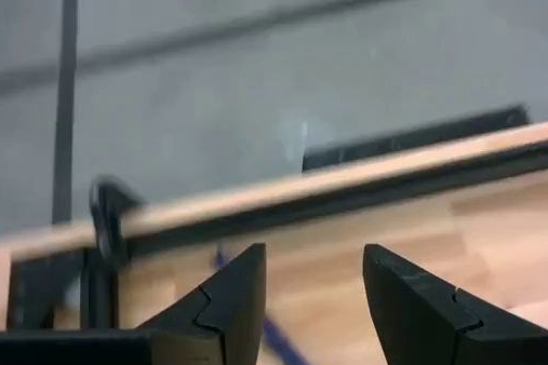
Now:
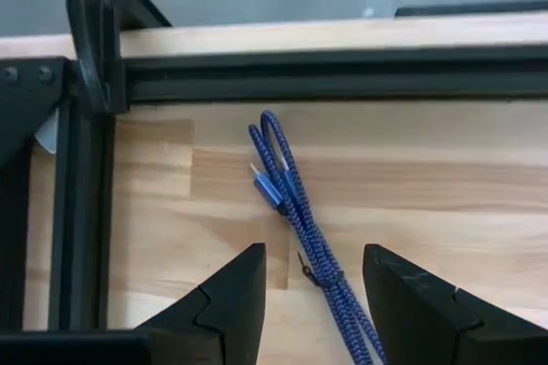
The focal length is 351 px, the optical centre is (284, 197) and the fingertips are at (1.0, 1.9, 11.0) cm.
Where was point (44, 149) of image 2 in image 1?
[66, 308]
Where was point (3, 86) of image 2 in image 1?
[40, 270]
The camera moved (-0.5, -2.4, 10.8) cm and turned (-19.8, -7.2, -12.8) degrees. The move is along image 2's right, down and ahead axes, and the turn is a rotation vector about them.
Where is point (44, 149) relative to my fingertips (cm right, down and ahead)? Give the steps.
Same point in image 1: (66, 308)
Lens distortion: small
Without the rotation = (66, 308) rotated by (19.8, 7.2, 12.8) degrees = (123, 140)
Disparity in x = 123 − 44 = 79 px
Pixels from centre = 123 − 284 = -161 px
Depth = (focal length × move right − pixels from centre × move ahead) / disparity = (351 × (-0.5) − (-161) × 10.8) / 79 = (-175.5 − (-1738.8)) / 79 = 1563.3 / 79 = 19.8 cm
Right of the camera = (x − centre x) × depth / focal length = (44 − 284) × 19.8 / 351 = -13.5 cm
Down from the camera = (y − centre y) × depth / focal length = (149 − 197) × 19.8 / 351 = -2.7 cm
Offset = (right, down, depth) − fingertips = (-13.5, -2.7, 19.8) − (1.0, 1.9, 11.0) = (-14.5, -4.6, 8.8) cm
Between the fingers? no
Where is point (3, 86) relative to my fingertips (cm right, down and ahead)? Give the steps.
Same point in image 1: (40, 270)
Lens distortion: small
Without the rotation = (40, 270) rotated by (19.8, 7.2, 12.8) degrees = (101, 99)
Disparity in x = 101 − 3 = 98 px
Pixels from centre = 101 − 284 = -183 px
Depth = (focal length × move right − pixels from centre × move ahead) / disparity = (351 × (-0.5) − (-183) × 10.8) / 98 = (-175.5 − (-1976.4)) / 98 = 1800.9 / 98 = 18.4 cm
Right of the camera ≈ -14.9 cm
Down from the camera ≈ -5.9 cm
Offset = (right, down, depth) − fingertips = (-14.9, -5.9, 18.4) − (1.0, 1.9, 11.0) = (-15.9, -7.8, 7.4) cm
Between the fingers? no
